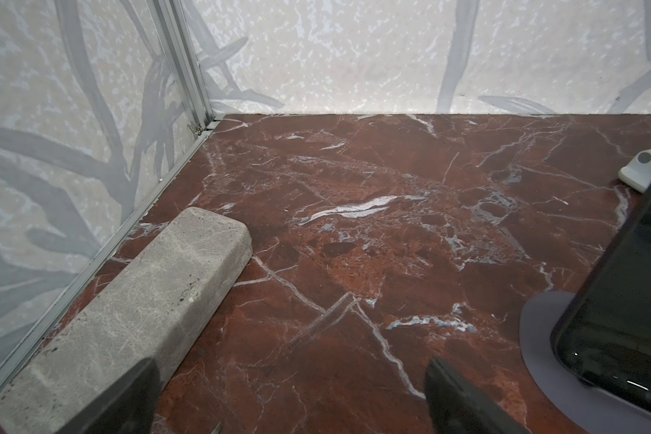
Facing the lens head-on, would the grey block at (147, 316) be off to your right or left? Answer in JSON. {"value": "right"}
If someone crossed the dark phone over to the gripper's opposite side, would it move left or right as seen by the camera? Answer in JSON. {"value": "left"}
A robot ignoring depth compares the image sizes of the grey block at (147, 316) and the dark phone. Would it overestimate or underestimate the true size of the dark phone relative to the grey block at (147, 316)? Answer in JSON. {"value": "overestimate"}
If you trim the photo inward from its right edge, which gets cut off first, the dark phone or the grey block at (147, 316)? Answer in JSON. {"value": "the dark phone"}
